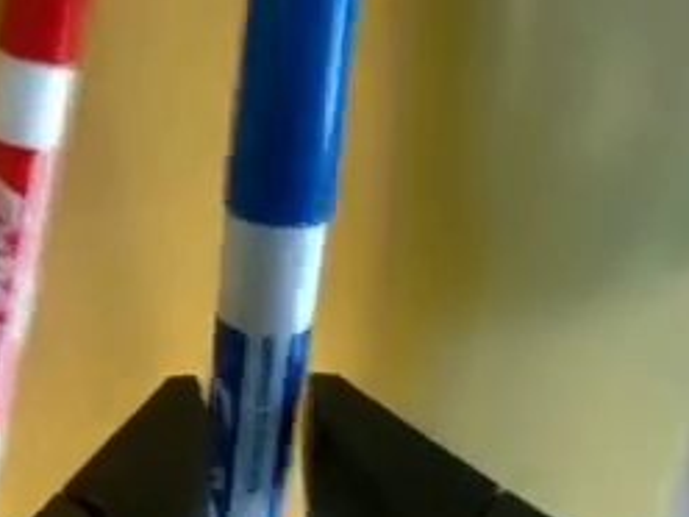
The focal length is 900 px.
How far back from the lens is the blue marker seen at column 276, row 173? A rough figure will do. 8 cm from the camera.
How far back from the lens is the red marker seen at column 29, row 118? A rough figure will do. 12 cm from the camera.
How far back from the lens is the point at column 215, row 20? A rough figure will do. 14 cm from the camera.
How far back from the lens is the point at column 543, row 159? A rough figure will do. 15 cm from the camera.
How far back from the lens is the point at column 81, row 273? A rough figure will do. 14 cm from the camera.
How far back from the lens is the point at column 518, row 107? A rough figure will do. 15 cm from the camera.
